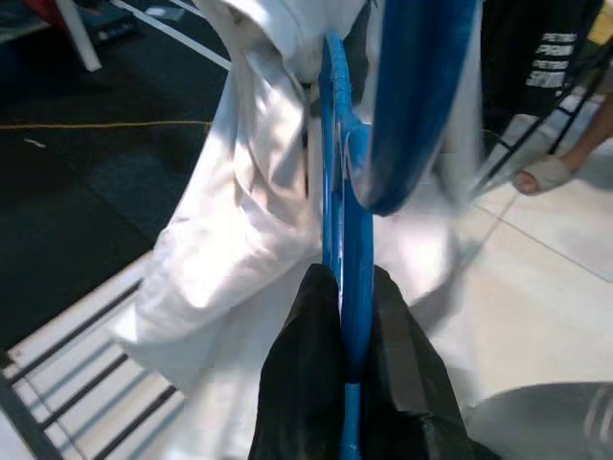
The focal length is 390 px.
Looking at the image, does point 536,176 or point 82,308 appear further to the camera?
point 536,176

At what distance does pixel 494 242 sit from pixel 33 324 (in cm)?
110.3

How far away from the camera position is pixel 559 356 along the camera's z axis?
85.0 centimetres

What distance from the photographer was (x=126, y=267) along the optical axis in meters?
0.92

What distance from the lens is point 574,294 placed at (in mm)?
936

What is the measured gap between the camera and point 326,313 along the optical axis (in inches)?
2.82

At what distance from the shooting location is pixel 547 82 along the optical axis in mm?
573

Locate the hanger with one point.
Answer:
[347, 229]

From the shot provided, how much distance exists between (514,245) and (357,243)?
3.567ft

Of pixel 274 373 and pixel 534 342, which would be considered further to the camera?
pixel 534 342

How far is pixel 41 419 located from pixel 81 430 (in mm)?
80

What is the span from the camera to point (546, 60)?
21.72 inches

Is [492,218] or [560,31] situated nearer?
[560,31]

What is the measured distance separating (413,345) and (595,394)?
13.18 inches

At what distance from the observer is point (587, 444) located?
308 mm

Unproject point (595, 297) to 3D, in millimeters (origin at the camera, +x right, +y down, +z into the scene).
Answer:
(681, 165, 932)

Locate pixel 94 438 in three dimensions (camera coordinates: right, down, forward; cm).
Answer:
(-39.1, 38.1, 70.8)

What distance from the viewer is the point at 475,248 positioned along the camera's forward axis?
1.01 meters
